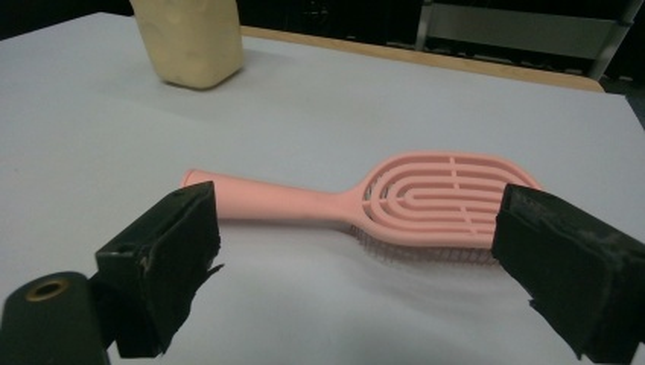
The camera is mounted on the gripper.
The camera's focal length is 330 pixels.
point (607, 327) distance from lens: 62 mm
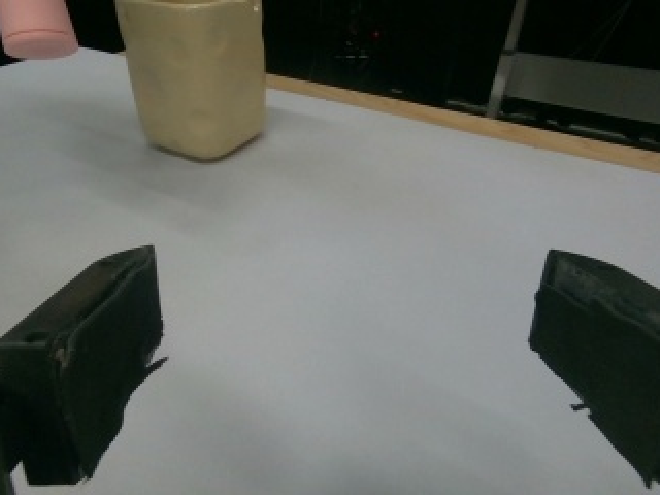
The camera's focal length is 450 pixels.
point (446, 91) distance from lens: 1695 mm
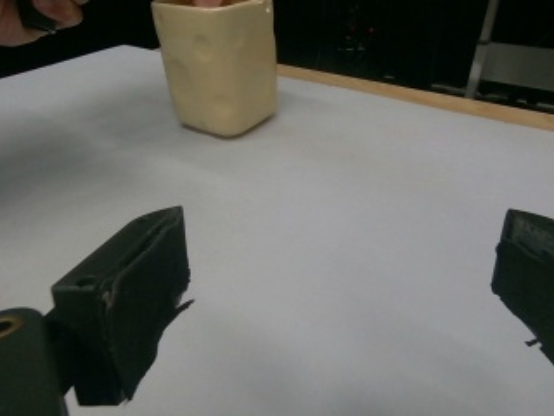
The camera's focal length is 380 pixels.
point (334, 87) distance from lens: 448 mm
